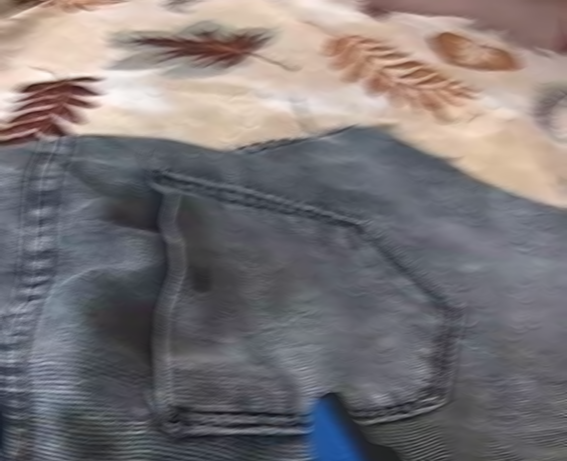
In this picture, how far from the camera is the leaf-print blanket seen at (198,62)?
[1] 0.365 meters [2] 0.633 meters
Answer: 1
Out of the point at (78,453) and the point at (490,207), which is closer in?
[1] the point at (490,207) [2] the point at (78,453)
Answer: 2
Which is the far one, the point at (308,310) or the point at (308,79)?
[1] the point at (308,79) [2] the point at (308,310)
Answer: 1
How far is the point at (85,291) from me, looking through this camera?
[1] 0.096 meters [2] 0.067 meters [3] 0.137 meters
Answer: 3
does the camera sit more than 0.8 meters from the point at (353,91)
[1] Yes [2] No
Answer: 2
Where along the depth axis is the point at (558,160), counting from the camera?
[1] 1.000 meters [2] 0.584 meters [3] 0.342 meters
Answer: 3
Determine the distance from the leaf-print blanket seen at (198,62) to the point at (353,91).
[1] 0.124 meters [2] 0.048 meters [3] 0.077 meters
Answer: 1
